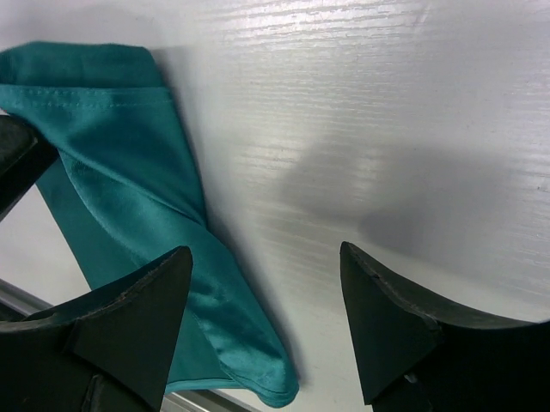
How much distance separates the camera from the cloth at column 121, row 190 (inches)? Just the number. 7.1
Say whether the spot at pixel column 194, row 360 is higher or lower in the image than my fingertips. lower
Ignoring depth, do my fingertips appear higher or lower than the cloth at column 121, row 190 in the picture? lower
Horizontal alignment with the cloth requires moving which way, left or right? left
